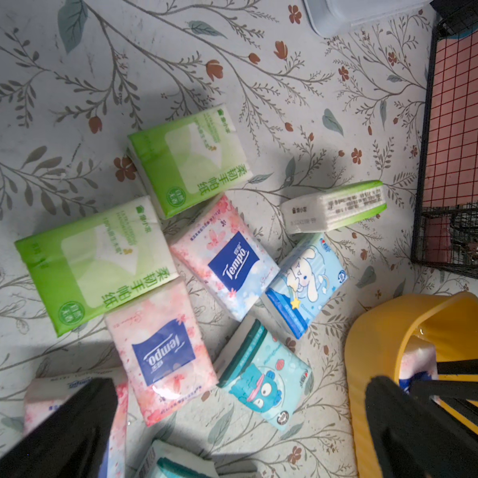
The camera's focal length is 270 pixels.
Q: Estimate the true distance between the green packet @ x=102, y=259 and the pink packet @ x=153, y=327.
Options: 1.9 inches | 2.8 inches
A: 1.9 inches
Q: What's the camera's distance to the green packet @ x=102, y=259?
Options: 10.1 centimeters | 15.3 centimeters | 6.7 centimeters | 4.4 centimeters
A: 15.3 centimeters
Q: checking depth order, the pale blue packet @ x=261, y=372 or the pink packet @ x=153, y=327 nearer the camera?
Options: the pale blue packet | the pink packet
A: the pink packet
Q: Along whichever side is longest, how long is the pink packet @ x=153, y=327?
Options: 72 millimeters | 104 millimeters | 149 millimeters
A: 72 millimeters
